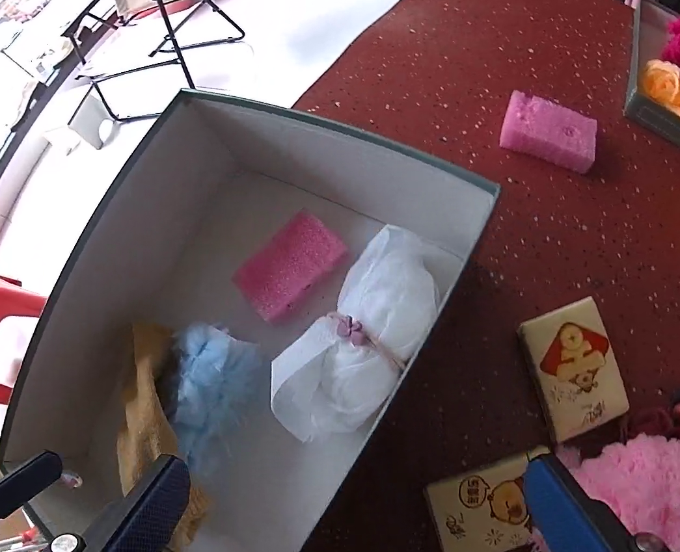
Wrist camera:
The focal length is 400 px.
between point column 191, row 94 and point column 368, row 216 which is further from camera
Looks like point column 368, row 216.
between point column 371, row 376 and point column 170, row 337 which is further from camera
Looks like point column 170, row 337.
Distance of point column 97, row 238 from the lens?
That's 0.215m.
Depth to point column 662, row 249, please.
The camera is 0.219m from point column 662, row 249.
